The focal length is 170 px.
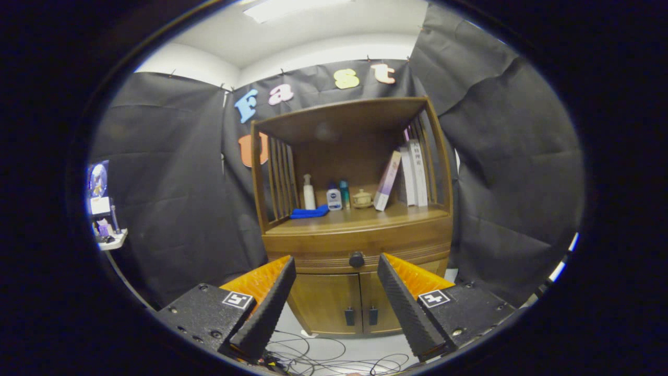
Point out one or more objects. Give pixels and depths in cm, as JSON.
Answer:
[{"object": "small lidded jar", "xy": [361, 199], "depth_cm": 68.6}, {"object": "white spray bottle", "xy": [309, 192], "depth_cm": 73.7}, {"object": "round dark knob", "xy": [356, 259], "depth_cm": 37.2}, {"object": "brown wooden cabinet", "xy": [355, 230], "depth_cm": 41.7}]

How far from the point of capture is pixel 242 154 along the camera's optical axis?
3.593 feet

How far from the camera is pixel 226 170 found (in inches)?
42.82

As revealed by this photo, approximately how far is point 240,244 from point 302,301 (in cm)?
96.2

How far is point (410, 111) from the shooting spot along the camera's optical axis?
47.4 cm

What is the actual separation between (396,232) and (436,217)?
0.123 metres

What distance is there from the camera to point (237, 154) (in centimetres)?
108.9

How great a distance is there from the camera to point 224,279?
870mm

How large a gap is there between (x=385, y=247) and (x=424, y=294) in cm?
35.8

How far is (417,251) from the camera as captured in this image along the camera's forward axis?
38.8cm

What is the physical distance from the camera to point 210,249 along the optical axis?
83.5cm

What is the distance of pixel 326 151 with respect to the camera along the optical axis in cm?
76.7

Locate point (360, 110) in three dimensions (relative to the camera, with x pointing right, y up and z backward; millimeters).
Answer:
(68, 286, -466)

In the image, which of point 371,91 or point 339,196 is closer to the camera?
point 339,196

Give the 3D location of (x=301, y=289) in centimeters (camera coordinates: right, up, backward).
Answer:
(-11.7, -35.6, -42.8)

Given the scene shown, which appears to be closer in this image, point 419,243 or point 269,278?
point 269,278

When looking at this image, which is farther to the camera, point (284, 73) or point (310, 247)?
point (284, 73)

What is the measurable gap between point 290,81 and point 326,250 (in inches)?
61.44
